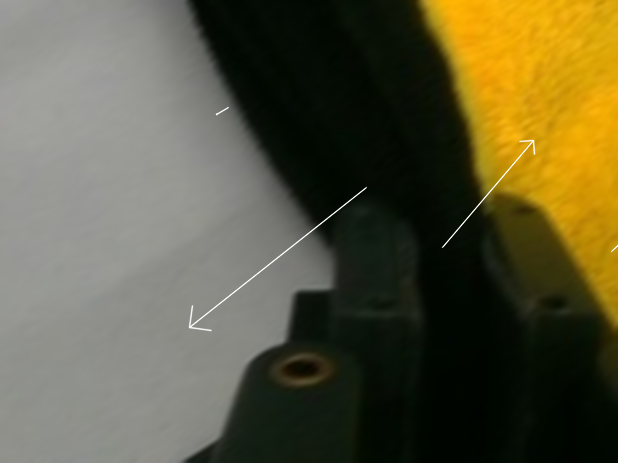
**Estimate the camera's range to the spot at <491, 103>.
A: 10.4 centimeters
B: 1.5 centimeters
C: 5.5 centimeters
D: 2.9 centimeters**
A

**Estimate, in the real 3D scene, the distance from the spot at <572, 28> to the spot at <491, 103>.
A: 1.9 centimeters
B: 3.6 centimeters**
A

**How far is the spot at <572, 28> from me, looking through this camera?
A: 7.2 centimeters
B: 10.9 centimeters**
B

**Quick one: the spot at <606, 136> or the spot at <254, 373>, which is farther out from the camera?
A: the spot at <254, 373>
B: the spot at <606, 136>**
B

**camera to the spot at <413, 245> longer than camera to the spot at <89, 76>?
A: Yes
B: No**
B

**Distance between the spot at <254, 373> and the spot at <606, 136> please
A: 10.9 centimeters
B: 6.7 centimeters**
B

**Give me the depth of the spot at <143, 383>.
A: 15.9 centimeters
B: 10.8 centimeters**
B

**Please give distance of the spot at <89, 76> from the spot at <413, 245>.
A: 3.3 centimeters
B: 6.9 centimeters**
B

